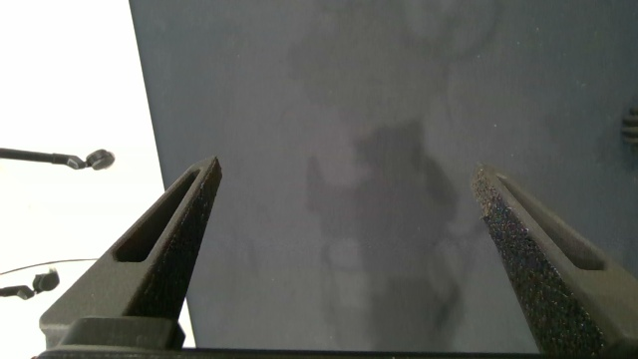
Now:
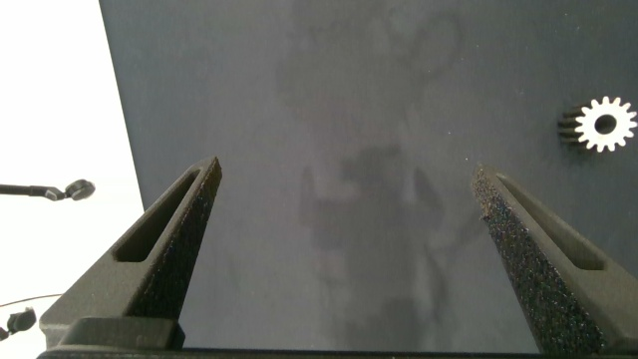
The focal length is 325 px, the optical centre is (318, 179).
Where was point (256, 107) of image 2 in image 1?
[285, 87]
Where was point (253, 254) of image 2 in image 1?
[274, 241]
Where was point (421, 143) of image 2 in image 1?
[462, 134]
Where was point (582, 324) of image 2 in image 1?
on the gripper
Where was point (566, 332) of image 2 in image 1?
on the gripper
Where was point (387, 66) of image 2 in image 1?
[431, 48]
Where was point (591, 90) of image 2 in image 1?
out of view
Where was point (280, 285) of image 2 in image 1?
[301, 274]
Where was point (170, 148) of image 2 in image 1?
[193, 126]
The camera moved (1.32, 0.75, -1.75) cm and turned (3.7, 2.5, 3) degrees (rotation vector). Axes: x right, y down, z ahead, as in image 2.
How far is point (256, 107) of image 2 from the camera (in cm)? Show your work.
Match in image 1: (285, 87)
Lens distortion: small
Without the rotation = (285, 87) rotated by (-3.7, -2.5, -3) degrees = (267, 111)
Disparity in x = 267 - 256 = 11 px
Pixels from centre = 267 - 318 = -51 px
Depth = (focal length × move right - pixels from centre × move ahead) / disparity = (325 × 1.32 - (-51) × (-1.75)) / 11 = (429 - 89.25) / 11 = 339.75 / 11 = 30.9 cm
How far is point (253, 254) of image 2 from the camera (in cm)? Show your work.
Match in image 1: (274, 241)
Lens distortion: small
Without the rotation = (274, 241) rotated by (-3.7, -2.5, -3) degrees = (263, 266)
Disparity in y = 266 - 254 = 12 px
Pixels from centre = 266 - 179 = 87 px
Depth = (focal length × move down - pixels from centre × move ahead) / disparity = (325 × 0.75 - 87 × (-1.75)) / 12 = (243.75 - (-152.25)) / 12 = 396 / 12 = 33.0 cm
